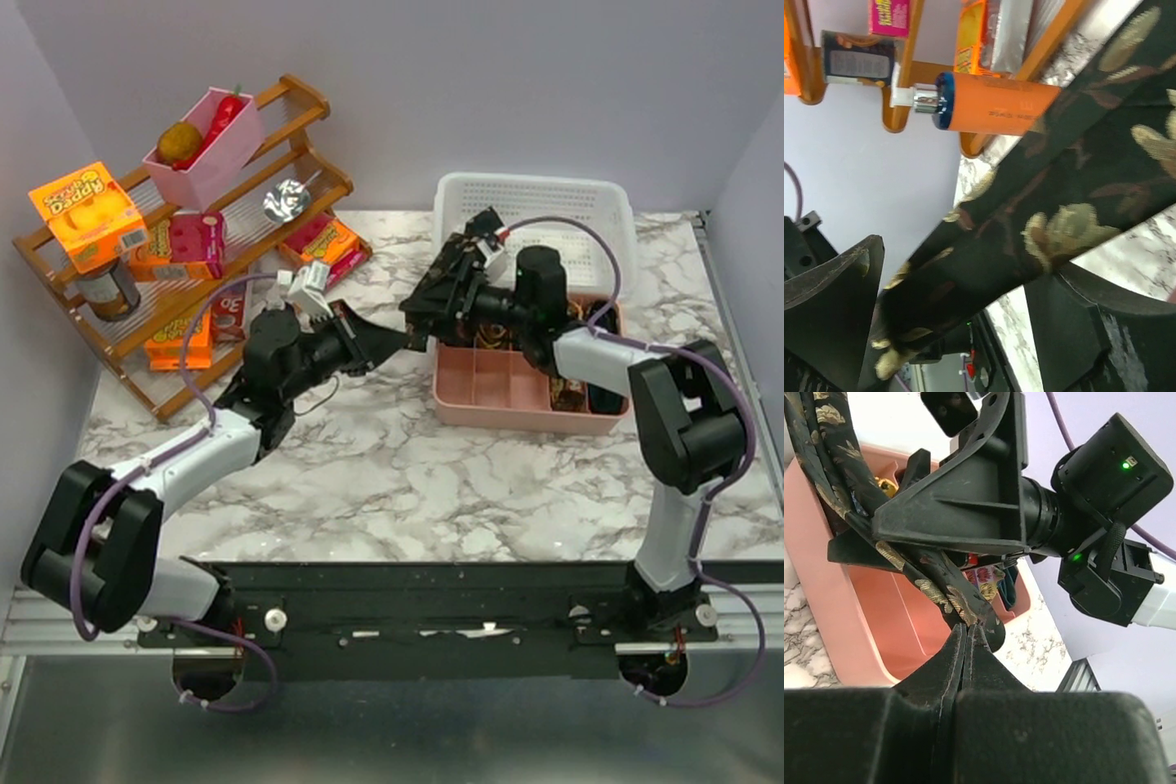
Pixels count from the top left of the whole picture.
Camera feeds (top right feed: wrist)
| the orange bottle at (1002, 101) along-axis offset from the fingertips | 18.6 cm |
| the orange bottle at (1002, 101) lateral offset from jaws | 4.5 cm to the right |
